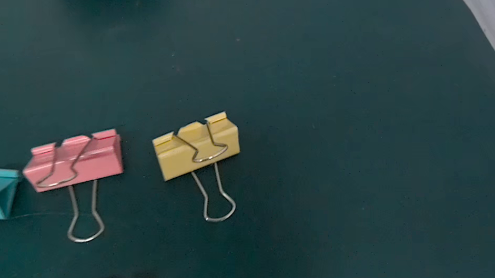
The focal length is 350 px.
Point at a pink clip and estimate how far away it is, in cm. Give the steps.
Location: (85, 159)
Edges: (23, 172), (120, 150)
Size in the image = sqrt((120 - 23)^2 + (172 - 150)^2) = 99 px
Real size ≈ 5.7 cm
Distance from the camera = focal length * real size / size in the image = 350 * 5.7 / 99 = 20.2 cm
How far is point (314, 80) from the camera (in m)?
0.270
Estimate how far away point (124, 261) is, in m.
0.206
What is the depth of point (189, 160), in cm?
22.4
